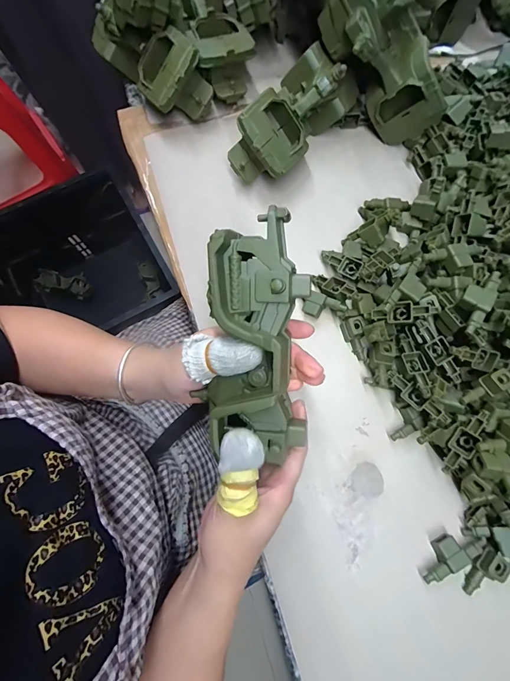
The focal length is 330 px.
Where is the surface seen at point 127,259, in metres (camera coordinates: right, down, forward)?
(-0.424, -0.269, 1.092)

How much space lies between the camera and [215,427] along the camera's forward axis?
0.748ft

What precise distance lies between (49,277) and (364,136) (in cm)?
106.0

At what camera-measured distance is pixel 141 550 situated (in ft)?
0.95

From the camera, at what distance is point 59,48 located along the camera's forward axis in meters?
1.15

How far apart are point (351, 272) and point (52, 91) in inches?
62.62

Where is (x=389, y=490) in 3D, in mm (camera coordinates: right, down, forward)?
(136, 153, 334)

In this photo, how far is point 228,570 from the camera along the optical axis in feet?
0.77

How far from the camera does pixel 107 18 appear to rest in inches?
15.96

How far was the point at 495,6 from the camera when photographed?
0.47 m

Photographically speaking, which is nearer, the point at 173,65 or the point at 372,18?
the point at 372,18

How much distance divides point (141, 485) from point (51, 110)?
66.75 inches

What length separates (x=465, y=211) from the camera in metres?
0.34

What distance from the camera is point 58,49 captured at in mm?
1153

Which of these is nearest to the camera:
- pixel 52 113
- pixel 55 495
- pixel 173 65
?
pixel 55 495

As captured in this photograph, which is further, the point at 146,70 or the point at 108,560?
the point at 146,70

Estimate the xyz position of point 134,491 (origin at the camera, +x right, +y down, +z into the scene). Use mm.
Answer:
(-121, 152, 332)

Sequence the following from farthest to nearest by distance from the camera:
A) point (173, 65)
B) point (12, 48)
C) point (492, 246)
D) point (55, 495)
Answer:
1. point (12, 48)
2. point (173, 65)
3. point (492, 246)
4. point (55, 495)

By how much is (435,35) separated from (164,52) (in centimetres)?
38.2

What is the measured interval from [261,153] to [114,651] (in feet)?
1.46

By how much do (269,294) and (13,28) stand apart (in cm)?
148.2

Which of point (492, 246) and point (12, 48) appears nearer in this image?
point (492, 246)

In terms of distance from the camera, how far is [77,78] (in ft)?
4.25
